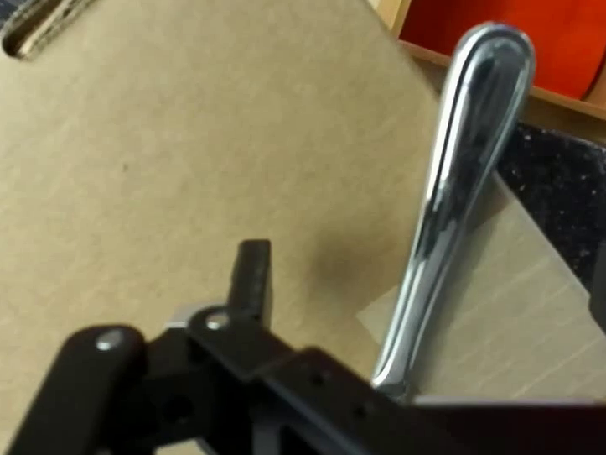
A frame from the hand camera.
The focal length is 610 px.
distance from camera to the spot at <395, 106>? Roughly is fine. 0.16 m.
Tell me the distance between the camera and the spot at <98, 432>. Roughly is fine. 0.09 m.
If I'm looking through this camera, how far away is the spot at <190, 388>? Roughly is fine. 0.12 m.
